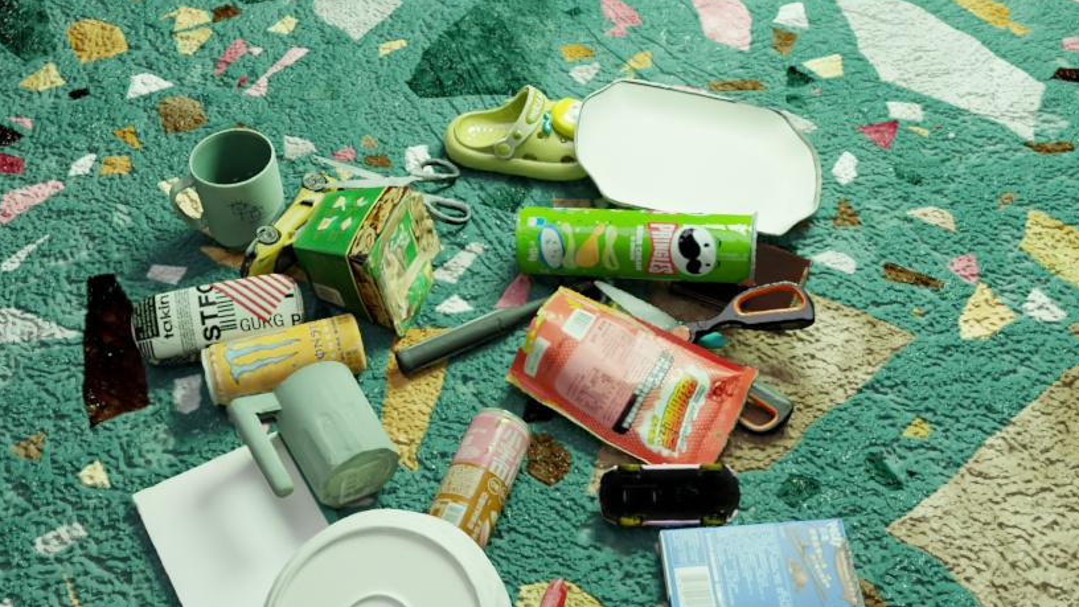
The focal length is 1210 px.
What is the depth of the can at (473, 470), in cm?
104.8
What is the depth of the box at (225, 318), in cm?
117.9
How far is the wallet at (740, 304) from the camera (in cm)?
121.9
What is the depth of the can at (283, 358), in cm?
113.8
